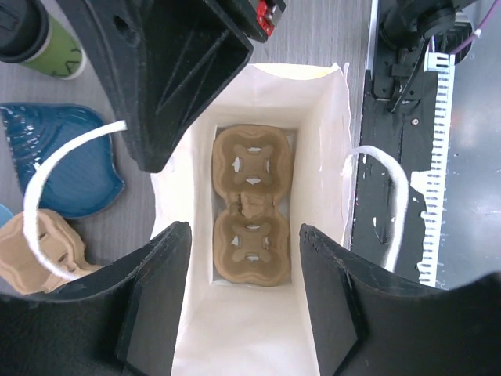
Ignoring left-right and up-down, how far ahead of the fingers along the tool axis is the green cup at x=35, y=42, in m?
0.283 m
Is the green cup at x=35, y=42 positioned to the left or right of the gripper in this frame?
left
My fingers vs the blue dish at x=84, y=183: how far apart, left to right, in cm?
left by 24.0 cm
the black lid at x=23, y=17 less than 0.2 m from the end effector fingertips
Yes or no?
no
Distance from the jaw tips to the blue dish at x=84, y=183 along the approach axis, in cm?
21.4 cm
